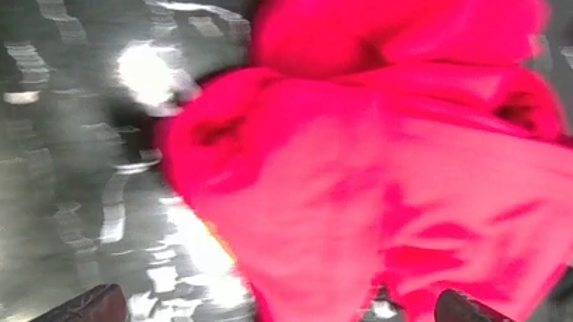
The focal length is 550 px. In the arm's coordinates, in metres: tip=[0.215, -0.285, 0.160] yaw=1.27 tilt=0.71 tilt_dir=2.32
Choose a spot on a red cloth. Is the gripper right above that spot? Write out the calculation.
Red cloth: pixel (389, 148)
Where the gripper would land: (170, 197)
Offset right in the image: about 0.096 m
Offset up in the image: about 0.029 m
Image right, in the arm's axes = (cos(yaw), sin(yaw)) = (cos(1.27), sin(1.27)) = (0.296, 0.955)
Image up, in the arm's axes = (-sin(yaw), cos(yaw)) = (-0.955, 0.296)
Move = offset right * image right + offset up * image up = 0.096 * (0.296, 0.955) + 0.029 * (-0.955, 0.296) = (0.001, 0.100) m
Target = tip + move = (0.215, -0.285) + (0.001, 0.100) = (0.216, -0.185) m
Length of the move = sqrt(0.001^2 + 0.100^2) = 0.100 m
Lined up (within 0.02 m)? 0.100 >= 0.02, so no
